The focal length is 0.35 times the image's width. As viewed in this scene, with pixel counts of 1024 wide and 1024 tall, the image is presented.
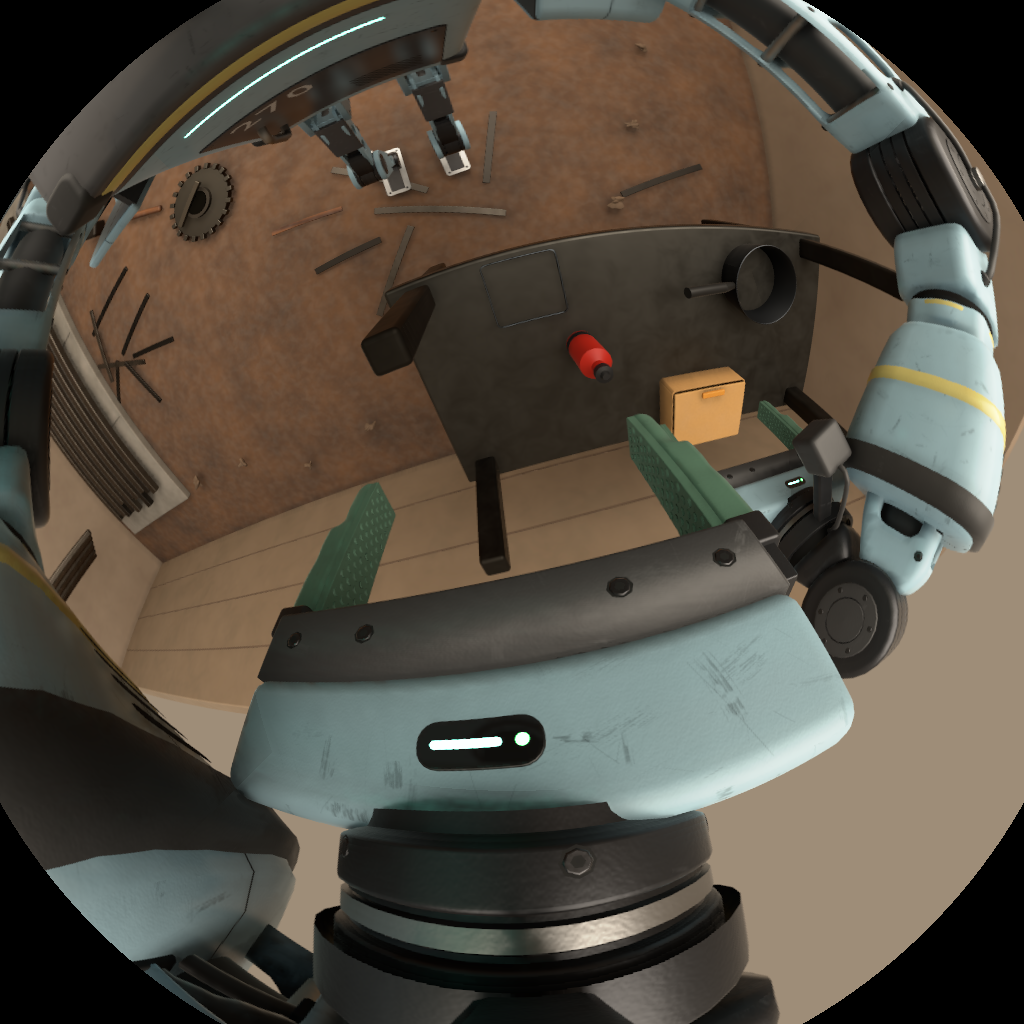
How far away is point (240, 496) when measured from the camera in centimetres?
180.8

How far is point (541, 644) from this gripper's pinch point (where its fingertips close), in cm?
10.6

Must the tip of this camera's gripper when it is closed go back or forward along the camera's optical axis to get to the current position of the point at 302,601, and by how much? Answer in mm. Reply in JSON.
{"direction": "back", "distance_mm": 54}

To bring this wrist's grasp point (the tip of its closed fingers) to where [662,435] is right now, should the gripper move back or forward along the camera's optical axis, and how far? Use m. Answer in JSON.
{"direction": "back", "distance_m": 0.031}

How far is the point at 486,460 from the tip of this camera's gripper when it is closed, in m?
0.68

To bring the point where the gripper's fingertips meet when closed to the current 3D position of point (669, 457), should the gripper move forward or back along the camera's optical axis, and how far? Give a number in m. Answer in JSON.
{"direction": "back", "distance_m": 0.043}

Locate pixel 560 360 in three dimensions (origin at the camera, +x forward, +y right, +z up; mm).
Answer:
(672, 99, 308)

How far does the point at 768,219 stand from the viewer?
934mm

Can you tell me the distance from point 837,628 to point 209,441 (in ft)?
7.88

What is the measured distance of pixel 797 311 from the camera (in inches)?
22.47

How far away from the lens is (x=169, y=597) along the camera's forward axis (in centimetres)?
176.7

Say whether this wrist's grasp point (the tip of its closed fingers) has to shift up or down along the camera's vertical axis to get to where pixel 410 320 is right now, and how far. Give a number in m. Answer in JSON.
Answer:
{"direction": "up", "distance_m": 0.215}

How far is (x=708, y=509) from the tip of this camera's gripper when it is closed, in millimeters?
89

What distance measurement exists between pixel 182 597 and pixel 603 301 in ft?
9.68

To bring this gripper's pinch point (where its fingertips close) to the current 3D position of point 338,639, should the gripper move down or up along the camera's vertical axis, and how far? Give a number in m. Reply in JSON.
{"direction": "down", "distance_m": 0.046}

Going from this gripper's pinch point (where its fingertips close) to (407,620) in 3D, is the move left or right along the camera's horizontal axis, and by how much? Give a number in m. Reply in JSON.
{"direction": "left", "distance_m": 0.017}

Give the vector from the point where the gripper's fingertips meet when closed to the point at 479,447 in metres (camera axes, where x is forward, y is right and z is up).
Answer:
(0.658, -0.071, 0.130)

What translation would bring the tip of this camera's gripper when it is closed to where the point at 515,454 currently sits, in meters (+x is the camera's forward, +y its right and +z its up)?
(0.684, 0.012, 0.117)

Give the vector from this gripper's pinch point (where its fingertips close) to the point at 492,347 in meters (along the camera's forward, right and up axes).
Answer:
(0.488, -0.034, 0.301)

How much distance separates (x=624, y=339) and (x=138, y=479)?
278.8cm
